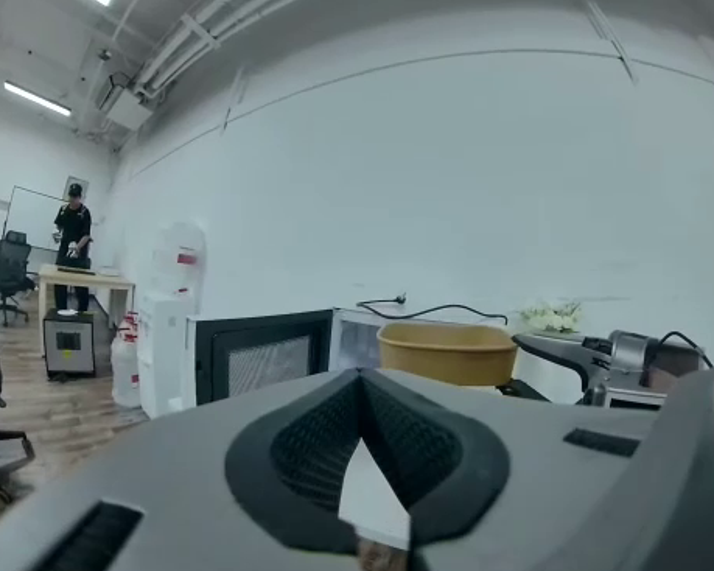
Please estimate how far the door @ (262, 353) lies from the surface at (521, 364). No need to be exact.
83 cm
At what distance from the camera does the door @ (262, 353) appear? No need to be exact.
47 cm
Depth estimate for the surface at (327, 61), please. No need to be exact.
116 cm
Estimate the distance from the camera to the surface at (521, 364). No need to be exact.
73 cm
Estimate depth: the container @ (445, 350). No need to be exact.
23 cm
